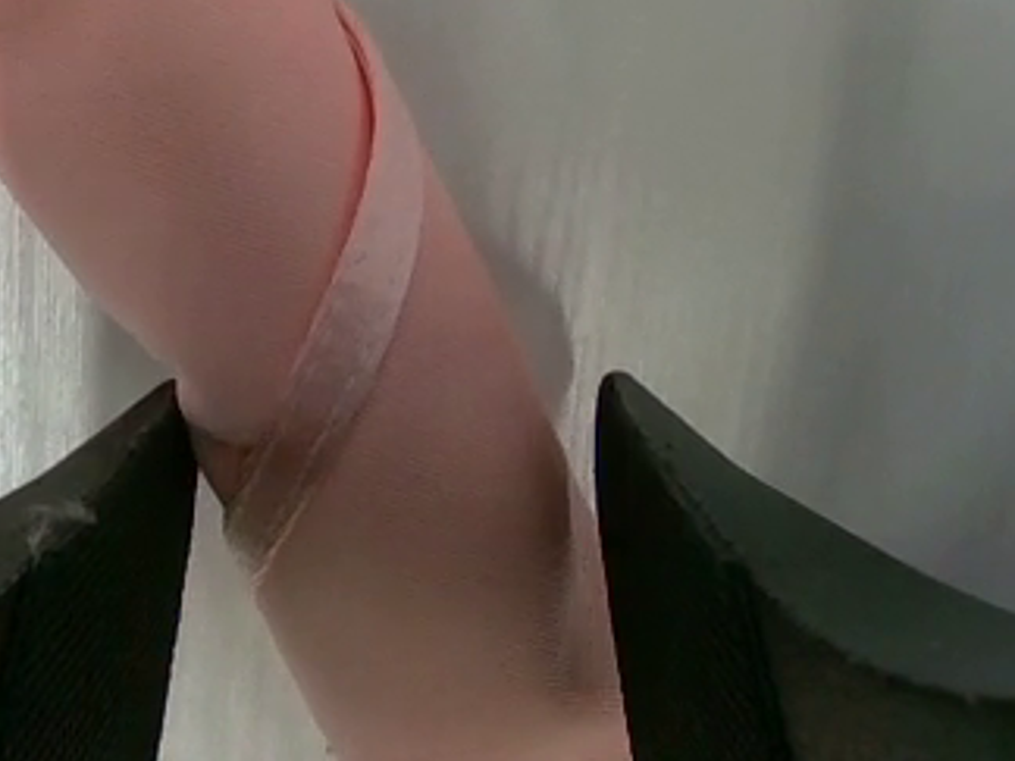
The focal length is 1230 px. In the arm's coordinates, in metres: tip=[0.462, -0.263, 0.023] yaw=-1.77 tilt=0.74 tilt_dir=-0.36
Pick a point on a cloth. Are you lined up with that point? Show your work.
Cloth: pixel (120, 17)
Going straight down, the gripper lands at: (385, 394)
Gap right in the picture ≈ -0.029 m
Gap up in the picture ≈ 0.045 m
Picture right, in the arm's axes = (cos(yaw), sin(yaw)) = (cos(-1.77), sin(-1.77)) = (-0.198, -0.980)
Picture up, in the arm's axes = (-sin(yaw), cos(yaw)) = (0.980, -0.198)
Move = gap right * picture right + gap up * picture up = -0.029 * (-0.198, -0.980) + 0.045 * (0.980, -0.198) = (0.050, 0.020) m
Target = tip + move = (0.462, -0.263) + (0.050, 0.020) = (0.512, -0.243) m
Distance to move = sqrt(0.050^2 + 0.020^2) = 0.054 m
Lined up (within 0.02 m)? 0.054 >= 0.02, so no
